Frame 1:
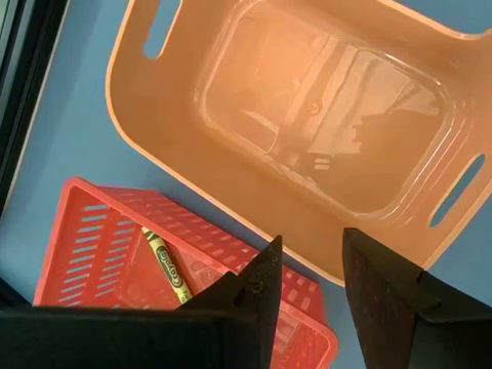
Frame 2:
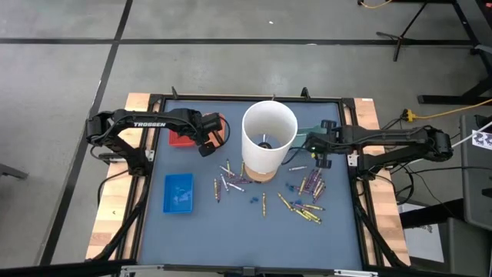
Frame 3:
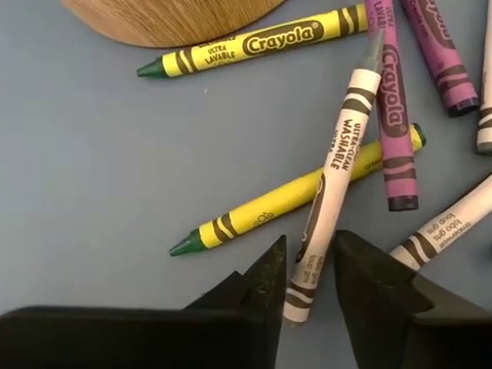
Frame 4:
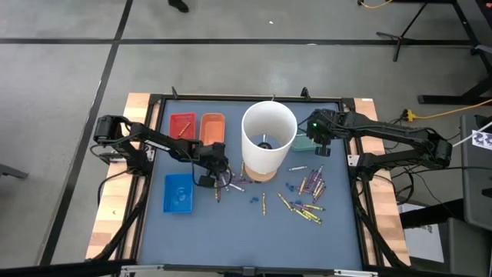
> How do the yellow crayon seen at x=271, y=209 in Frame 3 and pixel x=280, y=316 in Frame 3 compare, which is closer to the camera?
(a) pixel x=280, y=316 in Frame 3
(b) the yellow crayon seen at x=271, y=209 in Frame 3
(a) pixel x=280, y=316 in Frame 3
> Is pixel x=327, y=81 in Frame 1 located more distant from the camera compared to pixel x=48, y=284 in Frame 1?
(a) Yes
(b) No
(b) No
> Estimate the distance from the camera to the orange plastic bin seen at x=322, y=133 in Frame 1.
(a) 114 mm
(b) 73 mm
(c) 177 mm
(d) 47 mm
(c) 177 mm
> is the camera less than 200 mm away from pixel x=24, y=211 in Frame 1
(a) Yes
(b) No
(b) No
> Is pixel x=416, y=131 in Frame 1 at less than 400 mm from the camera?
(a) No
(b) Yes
(b) Yes
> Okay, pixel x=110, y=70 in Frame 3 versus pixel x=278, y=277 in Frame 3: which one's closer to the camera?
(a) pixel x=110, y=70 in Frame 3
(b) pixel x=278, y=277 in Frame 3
(b) pixel x=278, y=277 in Frame 3
